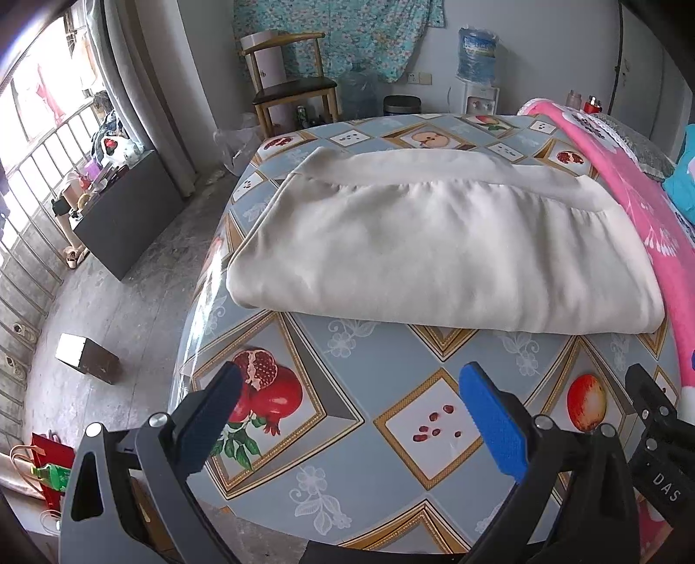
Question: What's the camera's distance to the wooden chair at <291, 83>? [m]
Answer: The camera is 1.075 m from the wooden chair at <291, 83>.

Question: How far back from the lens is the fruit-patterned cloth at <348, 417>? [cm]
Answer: The camera is 17.9 cm from the fruit-patterned cloth at <348, 417>.

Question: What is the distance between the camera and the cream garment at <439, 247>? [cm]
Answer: It's roughly 21.3 cm from the lens.

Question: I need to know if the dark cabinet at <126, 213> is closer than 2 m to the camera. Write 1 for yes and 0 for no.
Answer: 1

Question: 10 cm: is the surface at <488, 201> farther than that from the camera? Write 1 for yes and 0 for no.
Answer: 1

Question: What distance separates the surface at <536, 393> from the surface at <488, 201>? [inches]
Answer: 7.0 in

